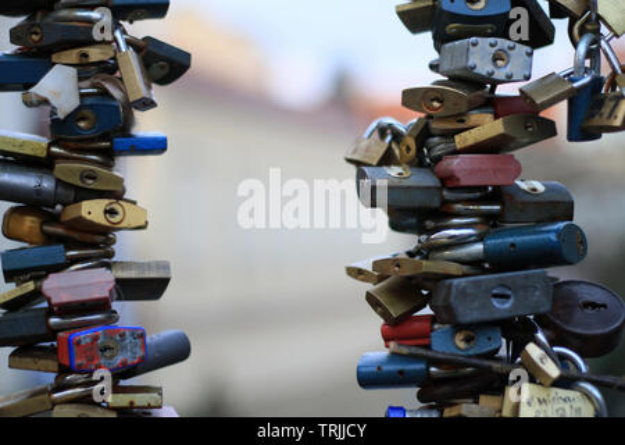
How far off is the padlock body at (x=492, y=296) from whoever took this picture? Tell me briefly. The depth of the padlock body at (x=492, y=296) is 20.9in.
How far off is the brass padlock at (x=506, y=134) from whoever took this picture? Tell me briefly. The depth of the brass padlock at (x=506, y=134) is 20.9in.
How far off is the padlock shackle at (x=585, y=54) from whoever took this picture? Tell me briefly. The depth of the padlock shackle at (x=585, y=54) is 21.4in.
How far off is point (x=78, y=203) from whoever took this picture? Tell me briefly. The depth of point (x=78, y=203) is 21.7in.
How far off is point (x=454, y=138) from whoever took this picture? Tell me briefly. The depth of point (x=454, y=138) is 21.7in.
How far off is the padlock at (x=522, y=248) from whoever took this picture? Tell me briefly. The depth of the padlock at (x=522, y=248) is 20.8in.
